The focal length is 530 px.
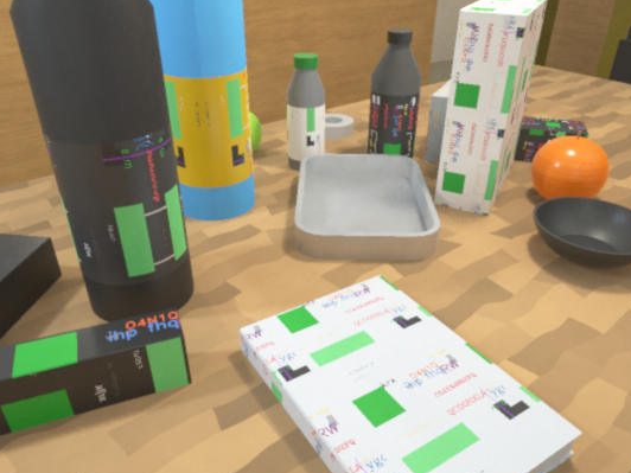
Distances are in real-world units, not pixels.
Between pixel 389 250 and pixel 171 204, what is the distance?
0.213m

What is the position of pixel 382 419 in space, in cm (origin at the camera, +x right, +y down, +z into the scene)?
(4.2, 11.3, 32.4)

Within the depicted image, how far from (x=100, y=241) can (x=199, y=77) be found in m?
0.198

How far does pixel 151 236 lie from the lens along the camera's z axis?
40.0 cm

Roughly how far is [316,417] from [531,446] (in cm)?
12.9

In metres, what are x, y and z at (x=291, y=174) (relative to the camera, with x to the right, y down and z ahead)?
(-0.032, -0.081, 0.691)

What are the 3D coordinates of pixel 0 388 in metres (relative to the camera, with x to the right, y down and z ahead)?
(-0.191, 0.092, 0.320)

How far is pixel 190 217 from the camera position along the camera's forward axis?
58.9cm

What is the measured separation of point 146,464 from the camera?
1.047ft

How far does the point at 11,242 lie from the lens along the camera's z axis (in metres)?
0.461

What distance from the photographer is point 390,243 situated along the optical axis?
0.505m

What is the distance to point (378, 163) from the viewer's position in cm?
68.0

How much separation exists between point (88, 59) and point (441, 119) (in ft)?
1.574

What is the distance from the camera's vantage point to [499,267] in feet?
1.655

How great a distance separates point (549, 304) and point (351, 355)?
0.651 feet

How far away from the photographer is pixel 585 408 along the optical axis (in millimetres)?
355

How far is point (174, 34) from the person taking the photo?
48.6 centimetres

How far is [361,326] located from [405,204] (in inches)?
9.75
